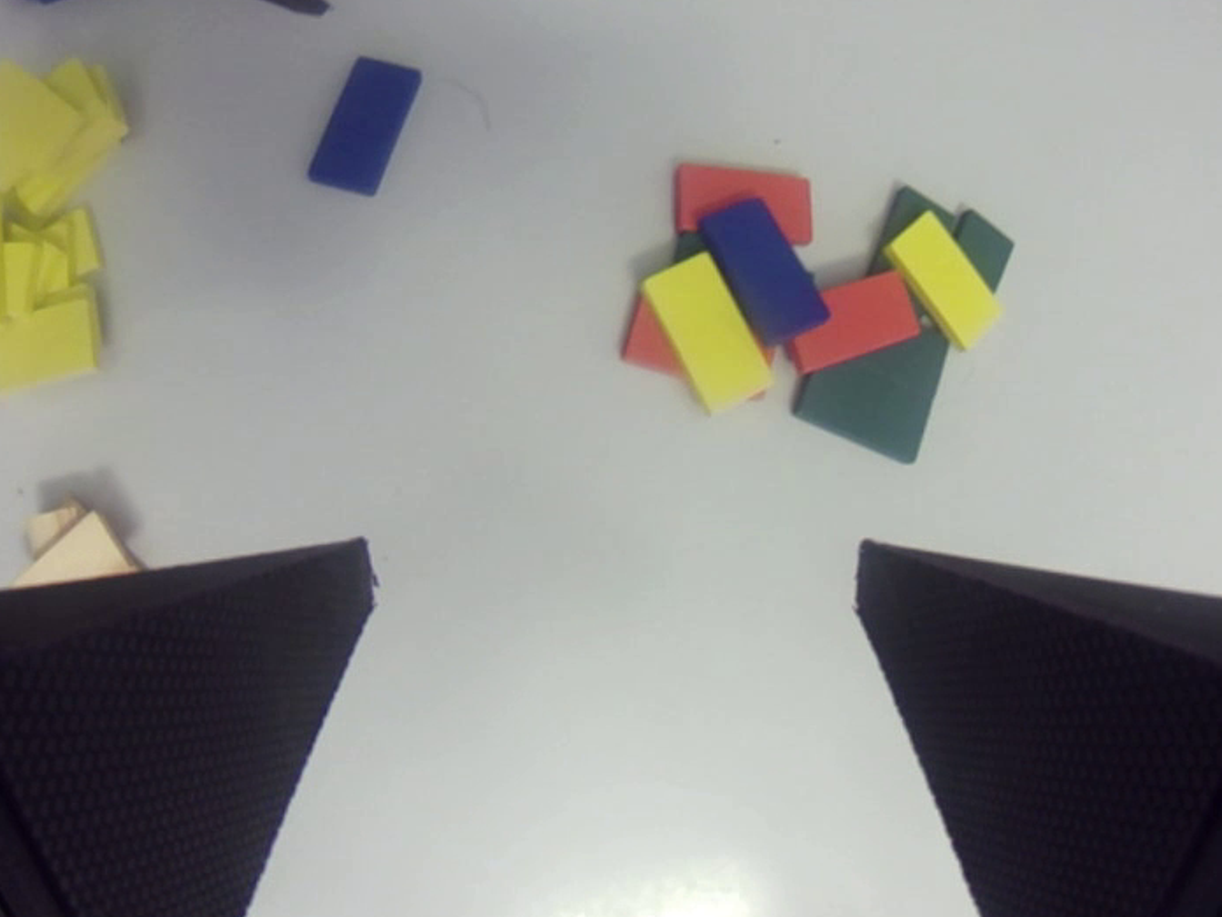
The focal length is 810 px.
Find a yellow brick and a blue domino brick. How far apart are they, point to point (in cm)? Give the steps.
Yellow brick: pixel (690, 301), depth ≈ 22.4 cm
Blue domino brick: pixel (378, 90), depth ≈ 22.5 cm
Difference in the image plane ≈ 11.3 cm
Depth difference = 22.5 − 22.4 = 0.1 cm
Total distance = √(difference in the image plane² + depth difference²) = √(11.3² + 0.1²) = 11.3 cm
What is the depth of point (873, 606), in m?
0.103
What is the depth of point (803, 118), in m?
0.253
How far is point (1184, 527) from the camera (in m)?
0.255
